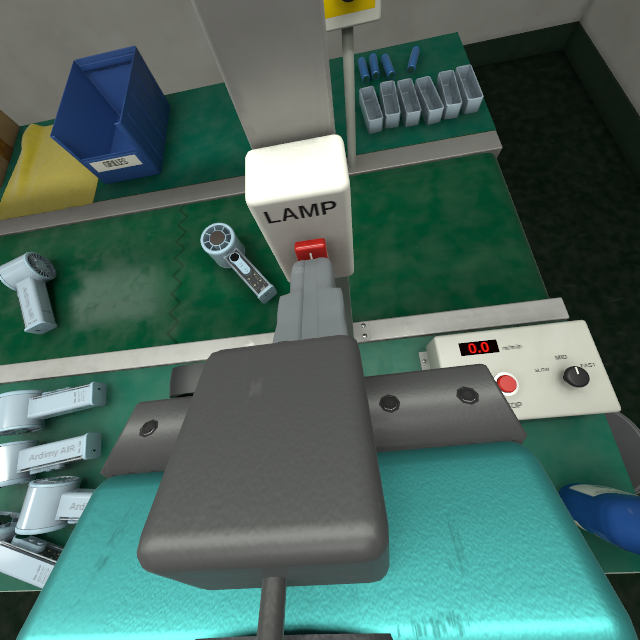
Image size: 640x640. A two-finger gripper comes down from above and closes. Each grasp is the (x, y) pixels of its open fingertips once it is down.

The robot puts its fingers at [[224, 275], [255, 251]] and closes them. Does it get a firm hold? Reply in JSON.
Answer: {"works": true}

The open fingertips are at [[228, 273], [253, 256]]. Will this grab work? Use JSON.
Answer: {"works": true}

